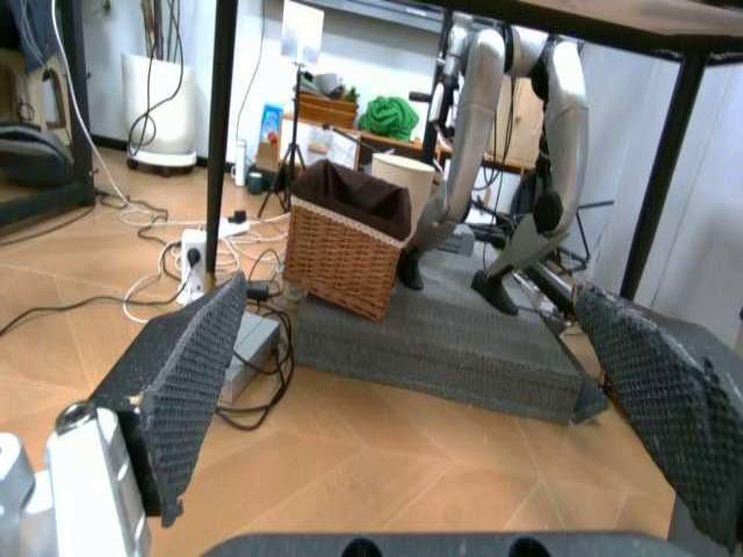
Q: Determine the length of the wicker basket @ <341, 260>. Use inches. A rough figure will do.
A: 11 inches
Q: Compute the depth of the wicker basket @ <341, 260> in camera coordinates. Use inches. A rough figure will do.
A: 39 inches
